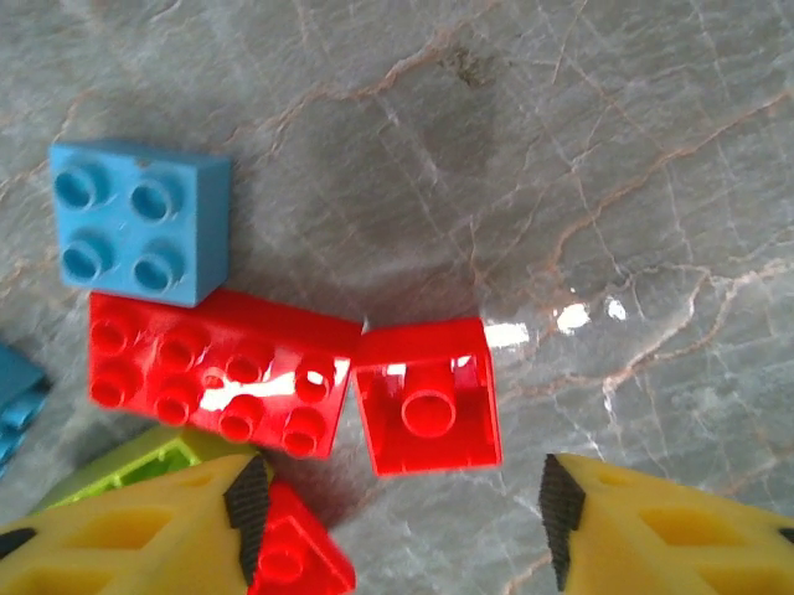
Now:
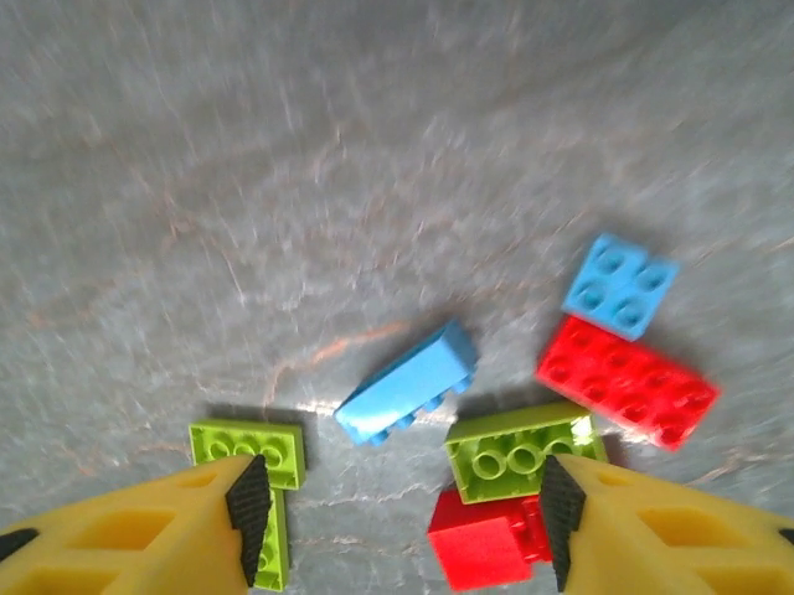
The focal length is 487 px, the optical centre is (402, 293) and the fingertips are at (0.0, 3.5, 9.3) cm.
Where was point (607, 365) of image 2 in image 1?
[166, 358]
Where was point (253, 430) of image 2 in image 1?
out of view
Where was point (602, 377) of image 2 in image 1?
[176, 377]
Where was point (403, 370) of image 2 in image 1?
out of view
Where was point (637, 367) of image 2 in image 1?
[221, 348]
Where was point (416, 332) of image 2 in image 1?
out of view
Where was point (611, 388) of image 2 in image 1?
[195, 391]
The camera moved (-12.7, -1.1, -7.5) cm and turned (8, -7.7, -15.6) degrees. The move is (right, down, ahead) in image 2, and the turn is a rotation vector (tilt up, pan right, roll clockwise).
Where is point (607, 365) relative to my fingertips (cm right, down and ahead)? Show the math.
Same point in image 1: (166, 358)
Lens distortion: small
Without the rotation = (166, 358) rotated by (-8, 7.7, 15.6) degrees = (221, 367)
Shift in x = 221 - 607 = -386 px
Pixels from centre = 221 - 402 = -181 px
Depth = (focal length * move right - pixels from centre * move ahead) / shift = (487 * (-12.7) - (-181) * (-7.5)) / (-386) = (-6184.9 - 1357.5) / (-386) = -7542.4 / (-386) = 19.5 cm
Right of the camera = (x - centre x) * depth / focal length = (607 - 402) * 19.5 / 487 = 8.2 cm
Down from the camera = (y - centre y) * depth / focal length = (365 - 293) * 19.5 / 487 = 2.9 cm
Offset = (right, down, depth) - fingertips = (8.2, 2.9, 19.5) - (0.0, 3.5, 9.3) = (8.2, -0.6, 10.2) cm
Between the fingers? no
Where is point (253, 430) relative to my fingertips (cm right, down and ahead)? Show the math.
Same point in image 1: out of view, so can't triangulate
Depth by eye: about 25.4 cm
Right of the camera = (x - centre x) * depth / focal length = (253 - 402) * 25.4 / 487 = -7.8 cm
Down from the camera = (y - centre y) * depth / focal length = (430 - 293) * 25.4 / 487 = 7.1 cm
Offset = (right, down, depth) - fingertips = (-7.8, 7.1, 25.4) - (0.0, 3.5, 9.3) = (-7.8, 3.6, 16.1) cm
Between the fingers? no
